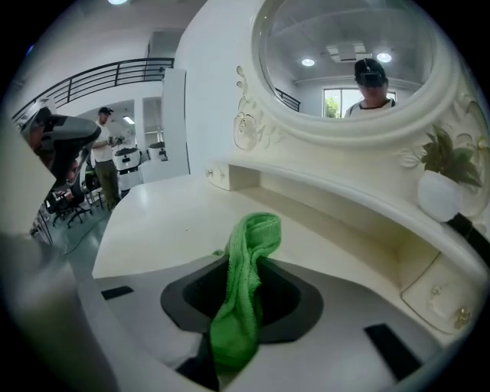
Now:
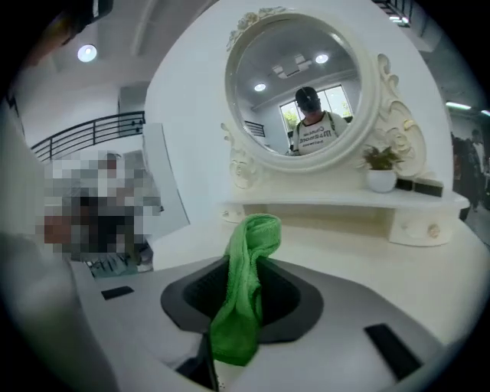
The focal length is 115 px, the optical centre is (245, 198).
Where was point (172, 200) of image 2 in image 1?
[177, 153]
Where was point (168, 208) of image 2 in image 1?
[171, 159]
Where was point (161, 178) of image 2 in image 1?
[173, 127]
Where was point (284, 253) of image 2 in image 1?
hidden
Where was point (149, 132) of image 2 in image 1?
[169, 78]
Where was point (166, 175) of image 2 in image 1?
[179, 125]
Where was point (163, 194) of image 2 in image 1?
[172, 145]
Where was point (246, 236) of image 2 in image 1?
on the gripper
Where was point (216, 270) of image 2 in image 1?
on the gripper
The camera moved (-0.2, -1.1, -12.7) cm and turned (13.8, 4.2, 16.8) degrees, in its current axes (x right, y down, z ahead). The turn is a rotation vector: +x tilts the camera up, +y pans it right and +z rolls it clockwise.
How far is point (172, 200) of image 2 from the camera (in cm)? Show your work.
In image 1: (177, 153)
Lens distortion: too large to triangulate
Depth ≈ 138.2 cm
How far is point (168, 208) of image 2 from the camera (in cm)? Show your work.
In image 1: (171, 159)
Lens distortion: too large to triangulate
Depth ≈ 134.8 cm
